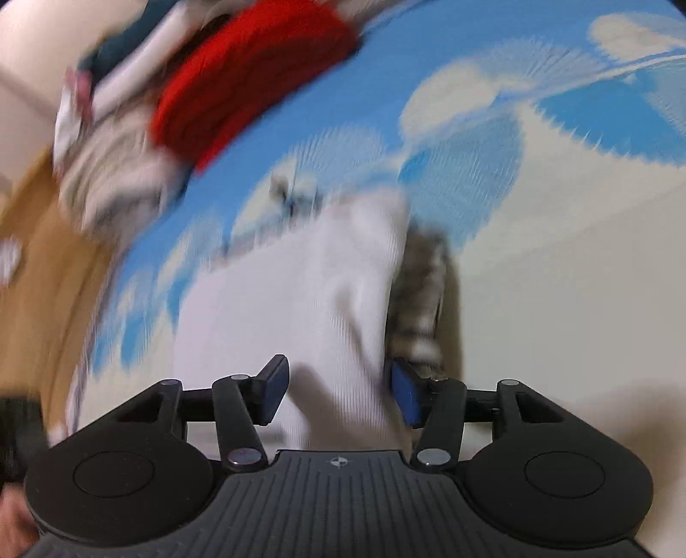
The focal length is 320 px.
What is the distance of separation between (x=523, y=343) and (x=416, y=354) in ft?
0.251

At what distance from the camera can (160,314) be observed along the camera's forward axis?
0.554 metres

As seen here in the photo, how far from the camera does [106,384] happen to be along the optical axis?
0.634 meters

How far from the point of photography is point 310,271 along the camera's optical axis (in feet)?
0.589

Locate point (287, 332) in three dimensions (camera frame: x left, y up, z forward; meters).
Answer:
(0.028, -0.022, 0.164)

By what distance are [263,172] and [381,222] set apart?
43.0 centimetres

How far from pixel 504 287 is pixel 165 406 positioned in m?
0.199

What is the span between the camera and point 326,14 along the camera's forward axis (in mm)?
521

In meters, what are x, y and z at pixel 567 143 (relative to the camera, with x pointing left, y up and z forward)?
(-0.191, 0.123, 0.198)

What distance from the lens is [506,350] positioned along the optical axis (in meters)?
0.175

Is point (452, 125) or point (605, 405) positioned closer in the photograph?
point (605, 405)

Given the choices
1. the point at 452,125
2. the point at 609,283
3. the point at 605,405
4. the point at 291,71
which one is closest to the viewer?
the point at 605,405

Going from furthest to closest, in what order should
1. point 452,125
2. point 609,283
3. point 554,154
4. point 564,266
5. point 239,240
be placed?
point 239,240
point 452,125
point 554,154
point 564,266
point 609,283

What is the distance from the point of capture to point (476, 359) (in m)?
0.184

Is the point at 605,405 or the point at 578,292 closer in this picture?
the point at 605,405

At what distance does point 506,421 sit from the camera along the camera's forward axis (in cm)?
6.7

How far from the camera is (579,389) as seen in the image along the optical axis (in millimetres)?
136

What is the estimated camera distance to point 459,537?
0.036 metres

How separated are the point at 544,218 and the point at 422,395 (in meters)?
0.179

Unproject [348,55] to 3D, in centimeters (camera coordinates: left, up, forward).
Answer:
(-1.8, 53.8, 59.2)

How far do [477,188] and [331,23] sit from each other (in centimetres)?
59.4

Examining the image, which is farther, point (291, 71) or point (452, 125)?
point (291, 71)

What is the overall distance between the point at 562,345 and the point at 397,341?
4.04 inches
